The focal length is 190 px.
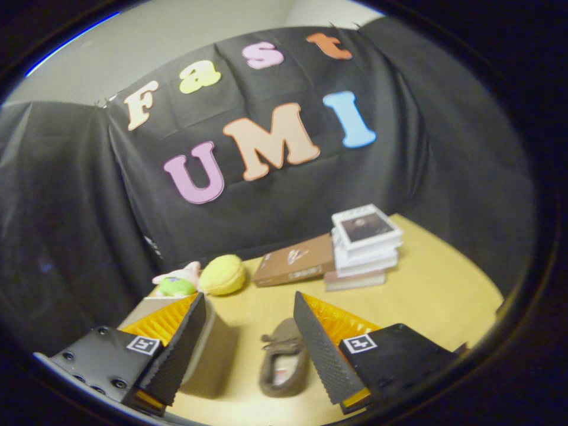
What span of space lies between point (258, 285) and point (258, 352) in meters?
0.289

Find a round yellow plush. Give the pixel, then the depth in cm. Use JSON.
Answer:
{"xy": [222, 274], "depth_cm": 57.2}

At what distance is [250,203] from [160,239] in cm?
63.2

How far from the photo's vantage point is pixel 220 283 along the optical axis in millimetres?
556

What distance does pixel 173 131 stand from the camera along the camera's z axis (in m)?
0.853

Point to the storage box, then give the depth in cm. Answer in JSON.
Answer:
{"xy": [215, 349], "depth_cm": 29.4}

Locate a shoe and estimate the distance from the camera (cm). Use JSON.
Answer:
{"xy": [283, 358], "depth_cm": 27.7}

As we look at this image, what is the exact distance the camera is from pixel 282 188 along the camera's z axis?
2.974 ft

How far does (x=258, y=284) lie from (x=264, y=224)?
42.1 cm

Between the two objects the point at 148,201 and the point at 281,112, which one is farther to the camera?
the point at 148,201

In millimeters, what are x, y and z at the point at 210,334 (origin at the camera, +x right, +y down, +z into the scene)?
(-144, 296, 312)

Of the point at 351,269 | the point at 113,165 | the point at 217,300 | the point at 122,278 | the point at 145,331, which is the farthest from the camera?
the point at 113,165

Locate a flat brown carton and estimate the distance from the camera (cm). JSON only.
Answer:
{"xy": [294, 261], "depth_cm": 60.8}

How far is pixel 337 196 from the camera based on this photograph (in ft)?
2.905

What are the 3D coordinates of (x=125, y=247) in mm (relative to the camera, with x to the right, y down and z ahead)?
(-884, 219, 812)

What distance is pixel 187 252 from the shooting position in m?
1.026

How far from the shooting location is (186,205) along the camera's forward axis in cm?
95.6

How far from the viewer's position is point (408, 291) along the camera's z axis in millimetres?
387

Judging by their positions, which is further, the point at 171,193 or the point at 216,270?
the point at 171,193

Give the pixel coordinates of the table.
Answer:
[440, 296]

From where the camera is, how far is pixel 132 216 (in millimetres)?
918

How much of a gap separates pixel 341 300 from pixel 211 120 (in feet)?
3.356
